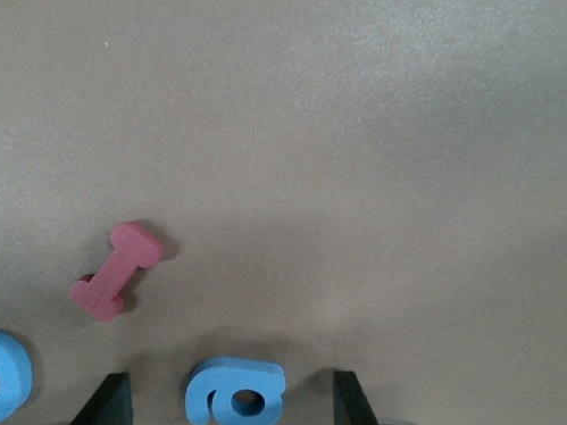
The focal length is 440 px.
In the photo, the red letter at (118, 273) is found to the left of the gripper.
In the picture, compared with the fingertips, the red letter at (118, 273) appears higher.
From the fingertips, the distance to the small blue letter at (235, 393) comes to 9 millimeters.
